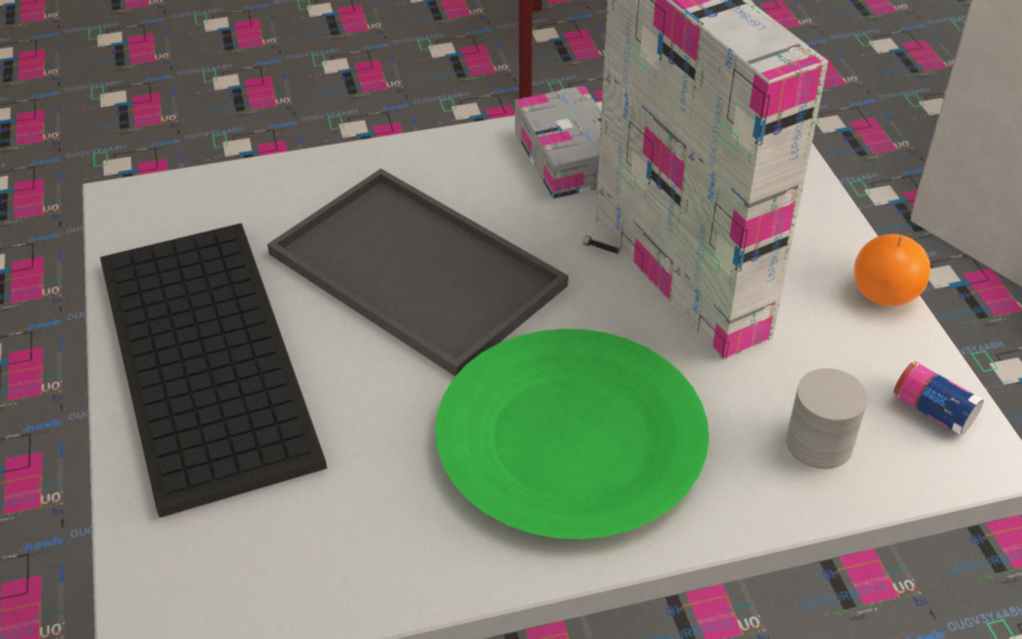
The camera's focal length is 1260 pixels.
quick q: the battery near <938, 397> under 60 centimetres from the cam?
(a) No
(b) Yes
a
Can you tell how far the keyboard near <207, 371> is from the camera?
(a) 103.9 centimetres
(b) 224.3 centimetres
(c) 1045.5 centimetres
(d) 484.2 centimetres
a
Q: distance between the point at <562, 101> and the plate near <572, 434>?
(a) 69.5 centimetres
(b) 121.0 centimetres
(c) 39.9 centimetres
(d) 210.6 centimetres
c
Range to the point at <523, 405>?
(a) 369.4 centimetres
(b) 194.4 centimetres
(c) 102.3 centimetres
c
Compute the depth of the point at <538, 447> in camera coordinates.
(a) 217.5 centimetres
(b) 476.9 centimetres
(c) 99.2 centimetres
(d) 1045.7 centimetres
c
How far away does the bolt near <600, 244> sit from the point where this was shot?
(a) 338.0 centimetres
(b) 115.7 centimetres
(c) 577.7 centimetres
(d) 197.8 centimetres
b
